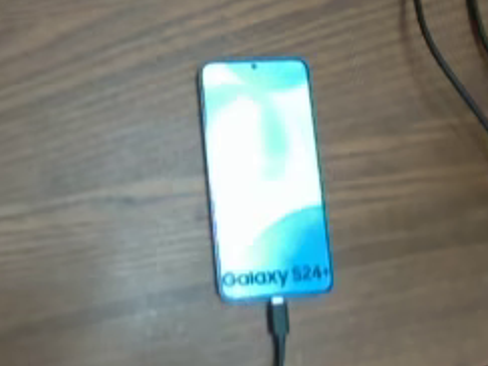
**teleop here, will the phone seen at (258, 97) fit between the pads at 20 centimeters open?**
yep

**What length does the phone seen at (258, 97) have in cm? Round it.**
approximately 16 centimeters

